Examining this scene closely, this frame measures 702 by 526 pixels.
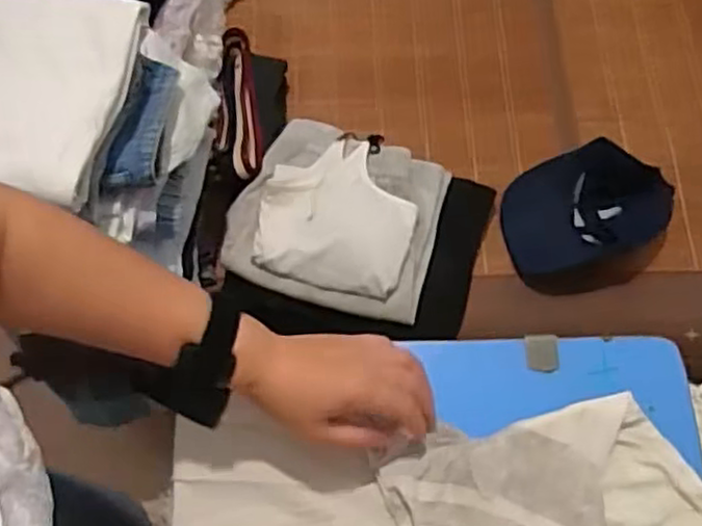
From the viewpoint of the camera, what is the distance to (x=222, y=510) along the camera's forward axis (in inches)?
21.18

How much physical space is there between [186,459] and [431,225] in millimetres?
513

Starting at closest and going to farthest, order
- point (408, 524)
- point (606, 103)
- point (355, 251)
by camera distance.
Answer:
point (408, 524) → point (355, 251) → point (606, 103)

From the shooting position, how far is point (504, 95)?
113.0 cm

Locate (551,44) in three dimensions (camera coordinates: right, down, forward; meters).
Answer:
(0.327, -0.358, 1.193)

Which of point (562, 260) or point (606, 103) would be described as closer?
point (562, 260)

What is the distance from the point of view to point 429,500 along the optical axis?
0.532m

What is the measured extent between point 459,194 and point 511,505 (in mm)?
545

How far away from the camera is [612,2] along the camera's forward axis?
1232 mm

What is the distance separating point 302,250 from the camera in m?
0.897

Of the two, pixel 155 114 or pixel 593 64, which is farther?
pixel 593 64

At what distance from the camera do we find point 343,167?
0.943 meters

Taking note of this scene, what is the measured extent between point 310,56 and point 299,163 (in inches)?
10.58

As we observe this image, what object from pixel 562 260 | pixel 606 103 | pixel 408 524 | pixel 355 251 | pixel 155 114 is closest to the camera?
pixel 408 524

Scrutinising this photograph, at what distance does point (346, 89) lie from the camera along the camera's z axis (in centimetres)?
112.2

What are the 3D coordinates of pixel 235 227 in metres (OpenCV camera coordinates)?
(-0.153, -0.048, 0.954)

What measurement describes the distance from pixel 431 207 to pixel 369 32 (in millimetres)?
384

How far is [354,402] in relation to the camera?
0.486m

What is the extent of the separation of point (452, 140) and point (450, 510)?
675 mm

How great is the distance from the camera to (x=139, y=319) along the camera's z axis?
16.62 inches

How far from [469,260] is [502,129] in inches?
9.49

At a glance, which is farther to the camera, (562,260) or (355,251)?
(562,260)

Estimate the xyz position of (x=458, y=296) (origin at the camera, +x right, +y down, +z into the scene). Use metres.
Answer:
(0.141, 0.045, 0.960)
